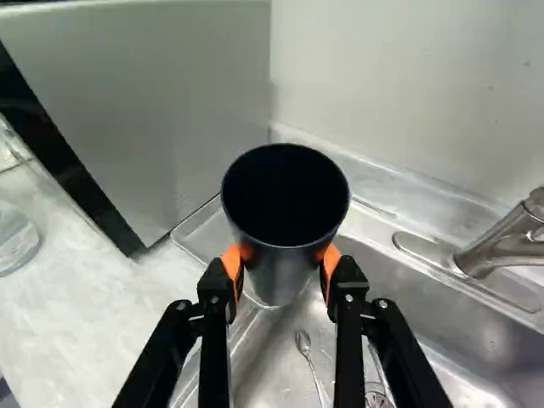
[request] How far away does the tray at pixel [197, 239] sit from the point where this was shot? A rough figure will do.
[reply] 0.38m
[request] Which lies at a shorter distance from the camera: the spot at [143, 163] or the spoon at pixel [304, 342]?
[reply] The spot at [143, 163]
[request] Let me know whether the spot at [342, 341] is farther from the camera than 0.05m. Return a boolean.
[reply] True
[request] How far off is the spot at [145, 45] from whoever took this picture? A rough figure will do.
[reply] 0.21m
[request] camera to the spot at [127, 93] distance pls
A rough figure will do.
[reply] 0.22m
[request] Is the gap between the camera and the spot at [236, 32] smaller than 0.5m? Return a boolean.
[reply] True
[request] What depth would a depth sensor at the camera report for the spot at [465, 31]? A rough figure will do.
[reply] 0.27m
